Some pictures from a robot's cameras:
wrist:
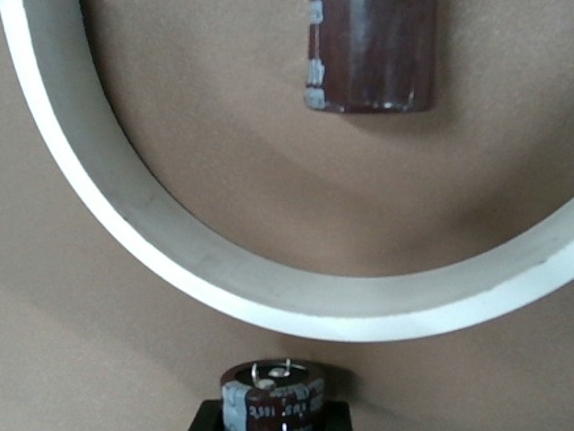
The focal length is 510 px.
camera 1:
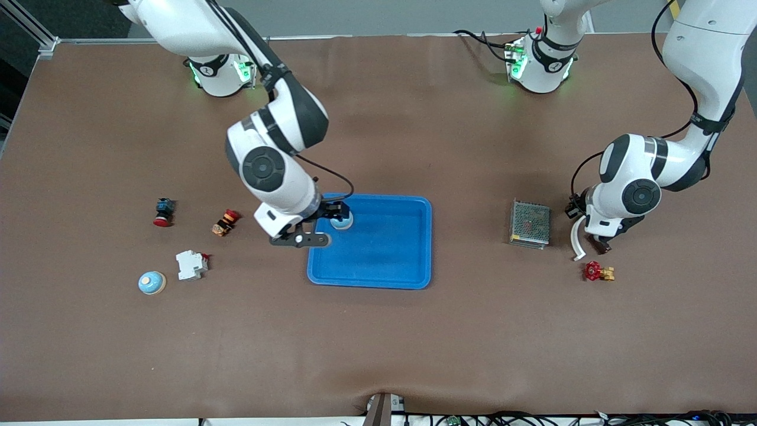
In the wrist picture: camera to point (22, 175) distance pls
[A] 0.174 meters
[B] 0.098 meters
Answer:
[A]
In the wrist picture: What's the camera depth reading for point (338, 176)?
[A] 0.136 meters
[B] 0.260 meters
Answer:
[A]
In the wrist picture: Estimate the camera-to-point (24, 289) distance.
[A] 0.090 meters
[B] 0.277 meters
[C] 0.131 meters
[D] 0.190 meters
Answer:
[D]
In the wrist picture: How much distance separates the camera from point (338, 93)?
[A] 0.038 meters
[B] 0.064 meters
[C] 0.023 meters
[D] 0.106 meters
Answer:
[D]
